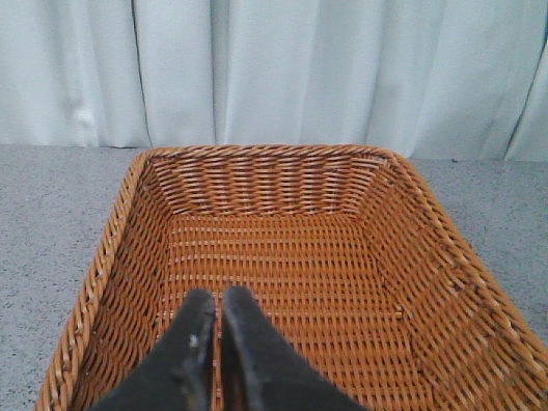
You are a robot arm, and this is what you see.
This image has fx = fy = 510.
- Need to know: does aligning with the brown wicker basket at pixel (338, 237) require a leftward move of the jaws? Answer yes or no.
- No
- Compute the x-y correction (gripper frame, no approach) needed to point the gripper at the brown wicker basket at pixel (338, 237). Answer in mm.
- Right 108 millimeters and down 107 millimeters
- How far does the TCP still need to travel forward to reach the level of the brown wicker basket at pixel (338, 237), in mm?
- 297 millimeters
